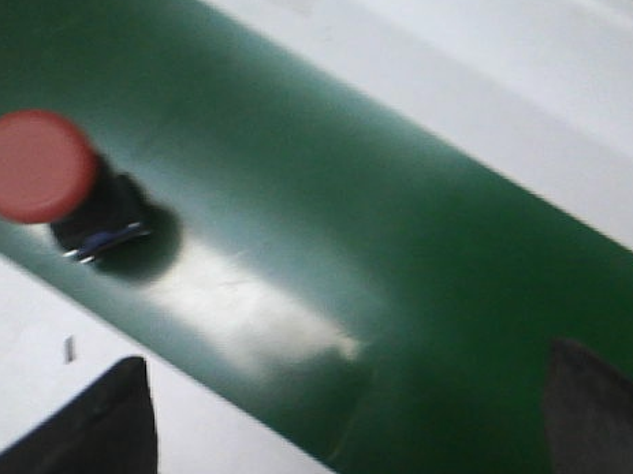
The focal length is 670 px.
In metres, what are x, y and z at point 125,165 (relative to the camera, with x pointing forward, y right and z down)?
(0.289, -0.081, -0.030)

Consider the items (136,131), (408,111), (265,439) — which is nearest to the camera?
(136,131)

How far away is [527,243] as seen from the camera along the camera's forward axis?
0.284 m

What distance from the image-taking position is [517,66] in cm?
37.5

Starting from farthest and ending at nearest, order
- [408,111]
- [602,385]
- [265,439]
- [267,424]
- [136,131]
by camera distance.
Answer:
[408,111] → [265,439] → [136,131] → [267,424] → [602,385]

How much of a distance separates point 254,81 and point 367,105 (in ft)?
0.166

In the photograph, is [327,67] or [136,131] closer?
[136,131]

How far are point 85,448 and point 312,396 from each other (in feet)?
0.619

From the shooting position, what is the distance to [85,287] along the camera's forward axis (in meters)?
0.279

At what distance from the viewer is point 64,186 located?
0.173 metres

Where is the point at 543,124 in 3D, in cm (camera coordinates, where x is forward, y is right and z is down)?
(36.8, 12.6, -6.2)

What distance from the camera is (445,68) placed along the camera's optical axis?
1.225 feet

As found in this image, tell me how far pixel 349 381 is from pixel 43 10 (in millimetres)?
210

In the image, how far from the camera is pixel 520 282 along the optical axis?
281 mm

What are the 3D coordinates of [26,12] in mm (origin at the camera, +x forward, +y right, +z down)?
(303, -128, -99)

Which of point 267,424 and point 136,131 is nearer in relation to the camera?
point 267,424

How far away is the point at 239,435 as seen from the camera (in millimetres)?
339

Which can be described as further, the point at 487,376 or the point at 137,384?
the point at 487,376

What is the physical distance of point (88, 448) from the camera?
0.091 meters

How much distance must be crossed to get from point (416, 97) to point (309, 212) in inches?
4.79

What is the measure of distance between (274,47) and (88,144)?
0.470 ft

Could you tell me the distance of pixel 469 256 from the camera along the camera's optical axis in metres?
0.283

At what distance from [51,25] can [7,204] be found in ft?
0.526
